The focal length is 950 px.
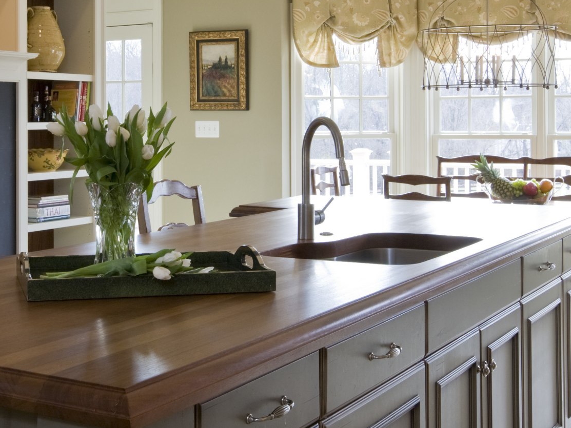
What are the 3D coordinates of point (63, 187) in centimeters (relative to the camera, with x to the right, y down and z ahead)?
(-131, -16, 557)

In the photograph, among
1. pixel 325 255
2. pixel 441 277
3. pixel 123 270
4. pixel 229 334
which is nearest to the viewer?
pixel 229 334

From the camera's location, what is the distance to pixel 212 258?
202 centimetres

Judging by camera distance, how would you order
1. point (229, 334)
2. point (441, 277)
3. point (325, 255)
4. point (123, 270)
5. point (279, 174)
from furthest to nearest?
point (279, 174) → point (325, 255) → point (441, 277) → point (123, 270) → point (229, 334)

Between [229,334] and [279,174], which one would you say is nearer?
[229,334]

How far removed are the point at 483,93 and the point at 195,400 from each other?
5.85m

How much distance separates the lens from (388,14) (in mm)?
6753

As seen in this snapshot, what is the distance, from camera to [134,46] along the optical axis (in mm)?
7216

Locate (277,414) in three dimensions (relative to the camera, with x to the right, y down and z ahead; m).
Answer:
(-0.02, 0.32, 1.60)

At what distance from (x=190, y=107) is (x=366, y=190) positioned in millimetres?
1438

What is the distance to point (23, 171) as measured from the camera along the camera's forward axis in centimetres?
491

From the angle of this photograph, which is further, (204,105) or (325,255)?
(204,105)

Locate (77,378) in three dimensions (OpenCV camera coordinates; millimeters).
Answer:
(-276, 217, 1266)

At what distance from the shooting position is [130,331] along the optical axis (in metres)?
1.55

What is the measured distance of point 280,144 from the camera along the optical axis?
21.9 feet

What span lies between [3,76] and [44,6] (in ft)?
2.26

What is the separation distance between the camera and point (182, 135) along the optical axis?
706cm

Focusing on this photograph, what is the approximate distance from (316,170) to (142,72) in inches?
65.8

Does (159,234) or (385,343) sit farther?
(159,234)

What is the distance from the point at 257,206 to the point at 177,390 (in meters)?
3.26

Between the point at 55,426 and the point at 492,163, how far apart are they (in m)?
5.69

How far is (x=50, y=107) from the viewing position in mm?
5349

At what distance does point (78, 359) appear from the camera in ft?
4.48
